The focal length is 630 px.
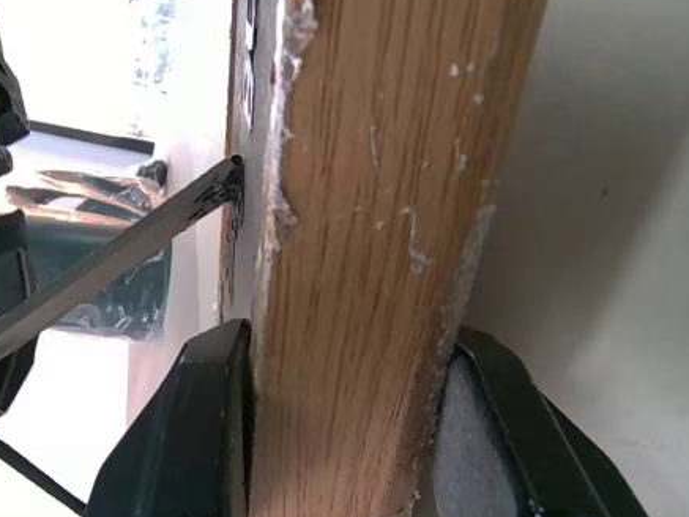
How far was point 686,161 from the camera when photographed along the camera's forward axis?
8.0 cm

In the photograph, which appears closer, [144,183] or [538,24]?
[538,24]

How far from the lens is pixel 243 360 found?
8.8 centimetres

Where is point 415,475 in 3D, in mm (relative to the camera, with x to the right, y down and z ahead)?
(11, 34, 96)

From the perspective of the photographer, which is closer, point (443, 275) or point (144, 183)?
point (443, 275)

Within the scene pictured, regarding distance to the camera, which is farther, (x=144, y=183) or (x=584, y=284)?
(x=144, y=183)

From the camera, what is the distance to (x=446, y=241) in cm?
7.7

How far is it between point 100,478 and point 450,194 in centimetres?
5.1

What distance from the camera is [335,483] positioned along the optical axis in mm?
94

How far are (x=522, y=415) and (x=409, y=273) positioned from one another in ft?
0.07

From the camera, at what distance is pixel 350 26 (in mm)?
65

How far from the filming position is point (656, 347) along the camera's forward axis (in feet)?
0.27

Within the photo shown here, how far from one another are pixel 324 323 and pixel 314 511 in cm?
3.8

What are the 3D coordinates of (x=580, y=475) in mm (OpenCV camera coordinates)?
(26, 24, 70)

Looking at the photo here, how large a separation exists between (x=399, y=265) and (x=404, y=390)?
0.062 ft

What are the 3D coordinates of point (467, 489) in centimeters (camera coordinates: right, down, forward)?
(1.6, 3.0, 7.9)

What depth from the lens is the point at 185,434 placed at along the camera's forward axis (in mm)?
68

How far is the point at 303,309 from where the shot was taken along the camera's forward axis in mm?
77

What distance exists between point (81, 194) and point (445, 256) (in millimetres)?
403

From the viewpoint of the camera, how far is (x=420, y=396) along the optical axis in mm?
86
